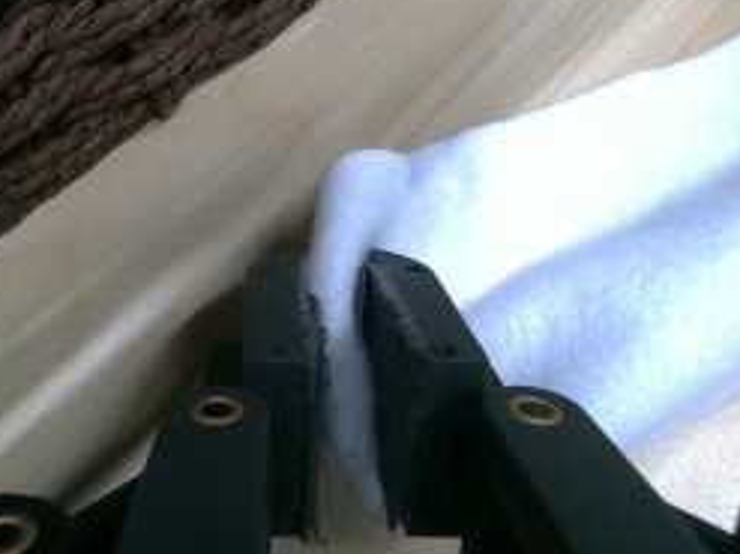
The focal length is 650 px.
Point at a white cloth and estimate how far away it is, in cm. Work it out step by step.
Location: (660, 229)
Endpoints: (583, 96), (719, 399)
Size in pixels = √((719 - 583)² + (399 - 96)²) = 332 px
Actual size ≈ 5.4 cm
Distance = focal length × actual size / size in pixels = 650 × 5.4 / 332 = 10.6 cm
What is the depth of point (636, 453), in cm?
8.9
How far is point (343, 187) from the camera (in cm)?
9.8
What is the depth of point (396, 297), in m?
0.084
